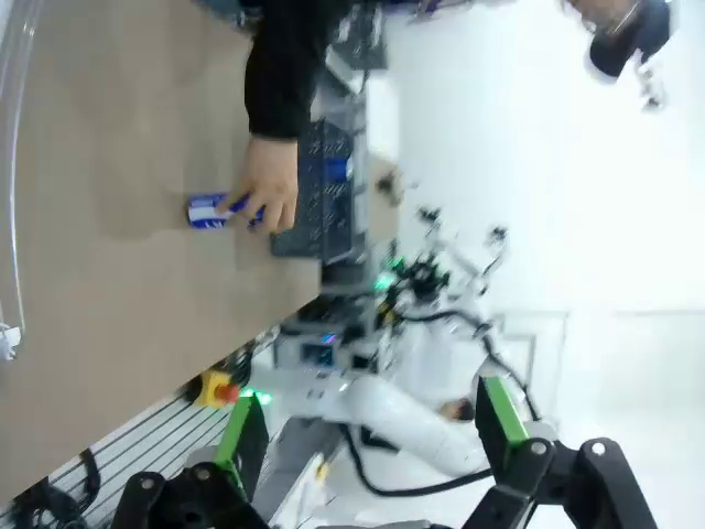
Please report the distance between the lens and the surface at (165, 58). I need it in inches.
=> 17.9 in
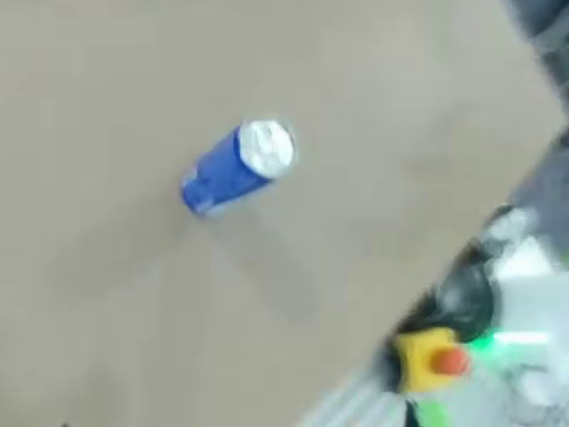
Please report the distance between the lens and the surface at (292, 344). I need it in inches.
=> 22.7 in
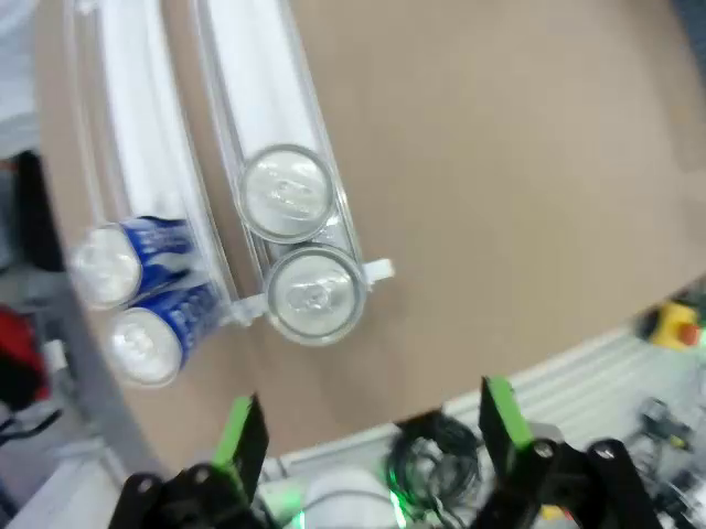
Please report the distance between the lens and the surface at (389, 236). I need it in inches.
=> 14.3 in
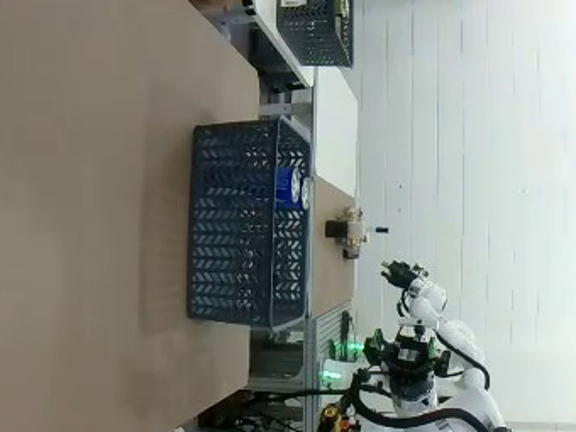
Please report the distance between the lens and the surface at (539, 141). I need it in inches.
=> 165.6 in
